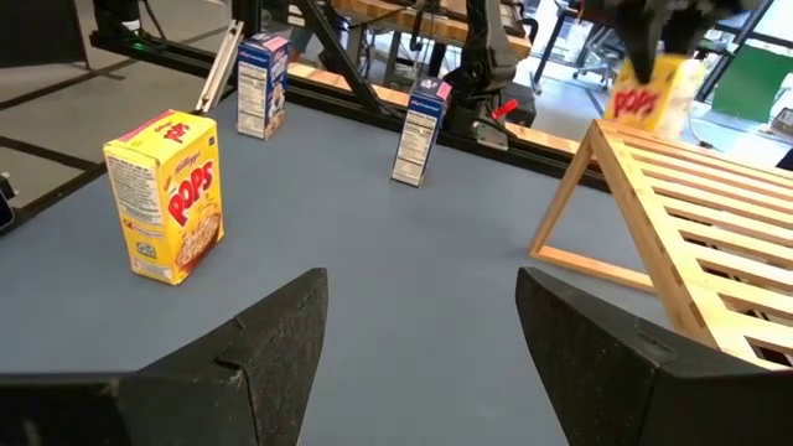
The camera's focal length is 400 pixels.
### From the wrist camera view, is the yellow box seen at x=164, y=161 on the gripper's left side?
yes

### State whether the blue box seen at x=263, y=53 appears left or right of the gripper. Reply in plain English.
Going by the photo, left.

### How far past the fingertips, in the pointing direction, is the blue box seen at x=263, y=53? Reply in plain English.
About 409 mm.

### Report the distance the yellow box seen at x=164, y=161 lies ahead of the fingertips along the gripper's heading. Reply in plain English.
Around 167 mm forward.

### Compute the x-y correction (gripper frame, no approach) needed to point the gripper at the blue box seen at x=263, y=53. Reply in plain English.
You'd move 163 mm left and 70 mm up.

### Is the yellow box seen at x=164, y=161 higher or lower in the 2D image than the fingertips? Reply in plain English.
The yellow box seen at x=164, y=161 is higher in the 2D image.

